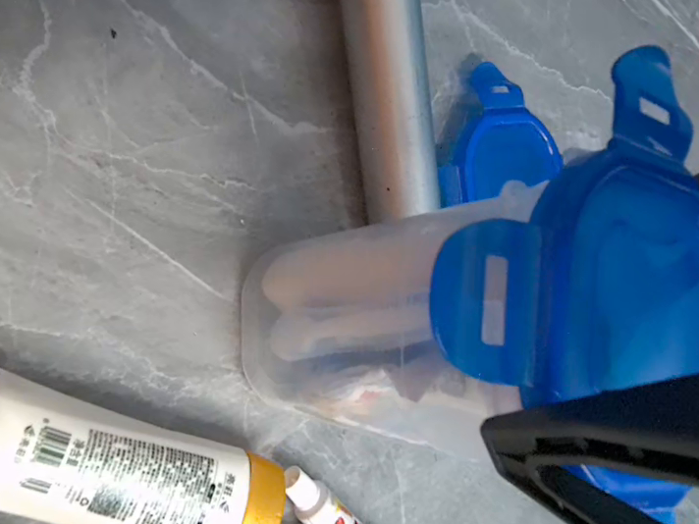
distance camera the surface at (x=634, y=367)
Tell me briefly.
Around 17.2 centimeters.
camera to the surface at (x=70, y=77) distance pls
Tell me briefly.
Roughly 23.0 centimeters.
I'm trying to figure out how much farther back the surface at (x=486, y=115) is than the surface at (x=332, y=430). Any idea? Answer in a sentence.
It's 5.7 centimeters deeper.
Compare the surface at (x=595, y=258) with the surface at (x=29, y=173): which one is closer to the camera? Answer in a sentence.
The surface at (x=595, y=258) sits closer.
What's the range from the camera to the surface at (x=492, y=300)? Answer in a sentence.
It's roughly 14.9 centimeters from the lens.
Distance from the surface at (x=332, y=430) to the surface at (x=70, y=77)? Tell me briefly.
17.7 centimeters or so.
